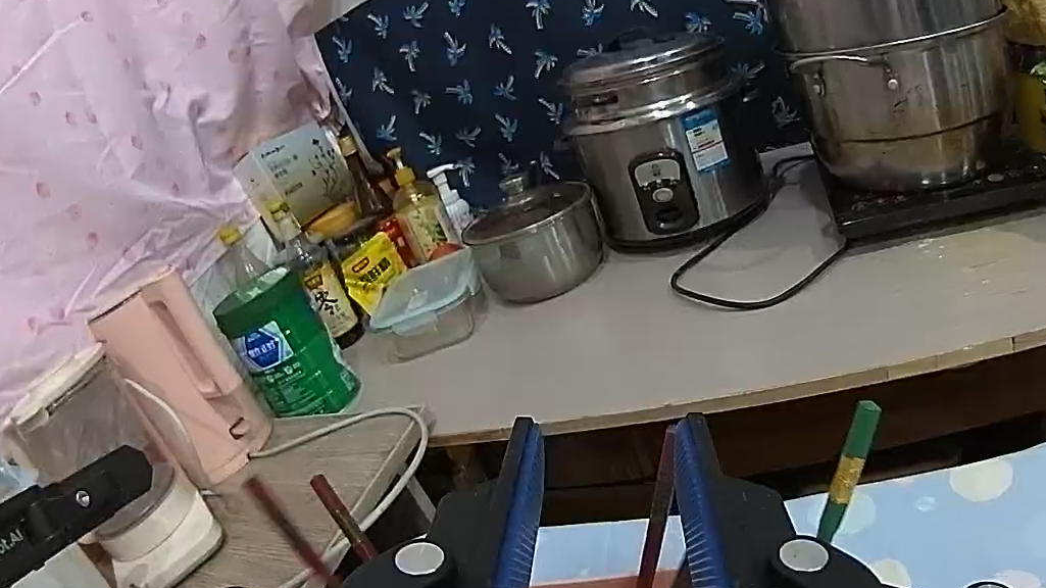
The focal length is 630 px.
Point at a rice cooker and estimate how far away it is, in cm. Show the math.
Position in the image: (657, 132)
Edge pixels: (582, 170), (742, 105)
Span in pixels = √((742 − 582)² + (170 − 105)²) = 173 px
True span ≈ 22.7 cm
Depth = focal length × true span ÷ span in pixels = 630 × 22.7 ÷ 173 = 82.7 cm
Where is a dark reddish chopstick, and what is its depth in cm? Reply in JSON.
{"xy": [335, 505], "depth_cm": 27.8}
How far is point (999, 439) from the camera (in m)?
0.63
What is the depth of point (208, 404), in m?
0.60
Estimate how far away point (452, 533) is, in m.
0.09
